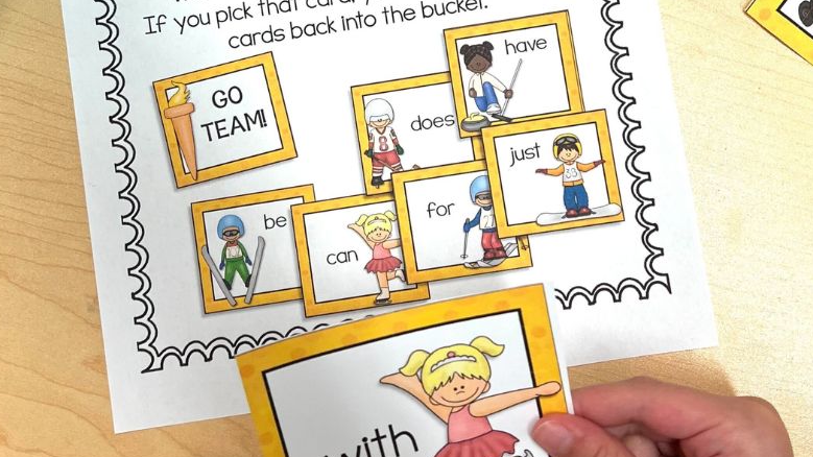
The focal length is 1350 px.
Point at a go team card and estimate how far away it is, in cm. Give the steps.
Pixel: (415, 428)
Endpoints: (263, 453), (569, 406)
Apparent size = √((569 - 263)² + (453 - 406)²) = 310 px
Actual size ≈ 10.8 cm
Depth = focal length · actual size / apparent size = 1350 · 10.8 / 310 = 47.0 cm
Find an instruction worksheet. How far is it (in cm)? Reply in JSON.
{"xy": [367, 0], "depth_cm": 50.3}
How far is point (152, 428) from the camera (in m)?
0.488
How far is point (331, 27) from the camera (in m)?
0.501
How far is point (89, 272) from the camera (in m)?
0.496
